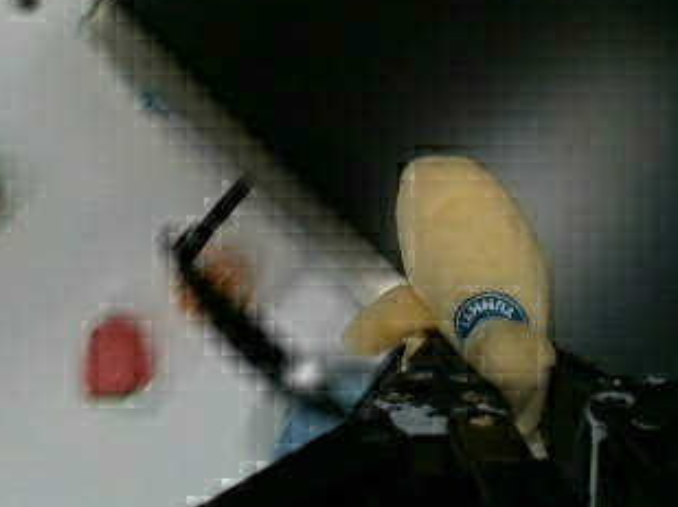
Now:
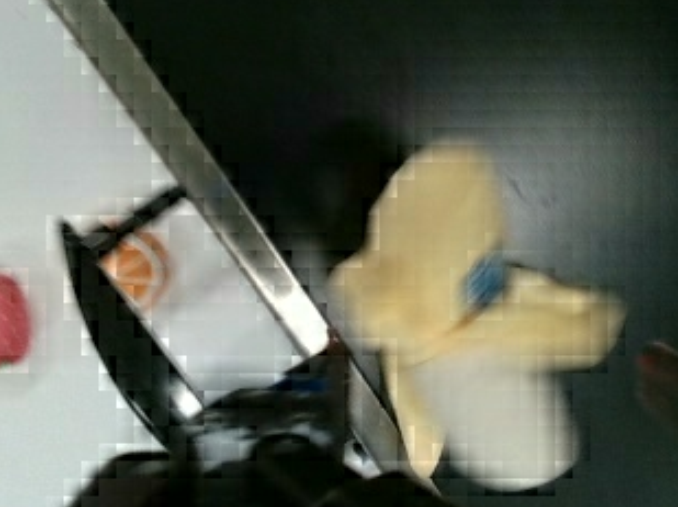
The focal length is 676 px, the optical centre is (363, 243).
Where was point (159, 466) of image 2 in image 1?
on the gripper
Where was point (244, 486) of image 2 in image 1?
on the gripper
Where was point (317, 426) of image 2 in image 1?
on the gripper
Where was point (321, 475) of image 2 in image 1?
on the gripper
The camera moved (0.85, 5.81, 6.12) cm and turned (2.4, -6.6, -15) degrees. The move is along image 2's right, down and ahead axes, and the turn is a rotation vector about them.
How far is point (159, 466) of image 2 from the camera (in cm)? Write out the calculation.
Same point in image 1: it moves with the camera, so can't triangulate
Depth by eye ~ 9.8 cm
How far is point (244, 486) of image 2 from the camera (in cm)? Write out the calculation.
Same point in image 1: it moves with the camera, so can't triangulate
Depth by eye ~ 10.4 cm
